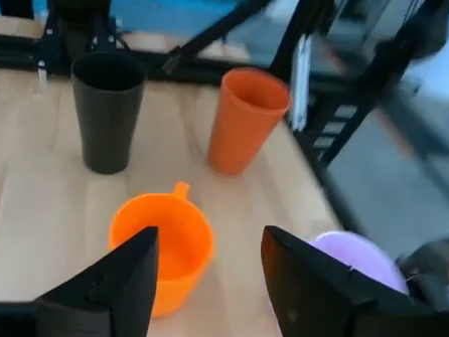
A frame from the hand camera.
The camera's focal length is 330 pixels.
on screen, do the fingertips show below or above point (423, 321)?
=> Above
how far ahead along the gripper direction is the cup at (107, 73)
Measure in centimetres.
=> About 30.4 centimetres
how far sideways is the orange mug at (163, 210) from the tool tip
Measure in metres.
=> 0.030 metres to the left
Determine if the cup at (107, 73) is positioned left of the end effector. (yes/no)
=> Yes
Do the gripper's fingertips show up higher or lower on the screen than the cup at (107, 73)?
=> Lower
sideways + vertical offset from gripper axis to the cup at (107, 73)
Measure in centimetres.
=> 10.0 centimetres to the left; 4.8 centimetres up
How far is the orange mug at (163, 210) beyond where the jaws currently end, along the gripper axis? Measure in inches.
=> About 7.5 inches
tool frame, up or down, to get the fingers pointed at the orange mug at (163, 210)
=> Down
